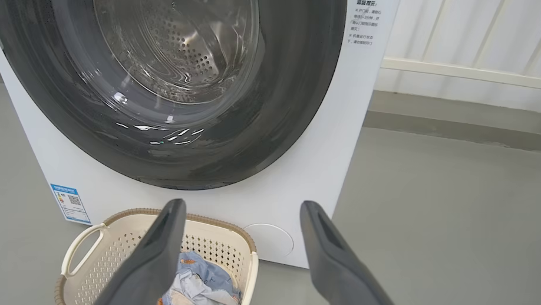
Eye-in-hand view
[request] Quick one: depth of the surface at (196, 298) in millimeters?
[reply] around 443 mm
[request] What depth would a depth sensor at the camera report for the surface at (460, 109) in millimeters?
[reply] around 1256 mm
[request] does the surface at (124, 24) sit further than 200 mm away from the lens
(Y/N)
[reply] Y
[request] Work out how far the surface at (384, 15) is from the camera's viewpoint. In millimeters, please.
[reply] around 340 mm
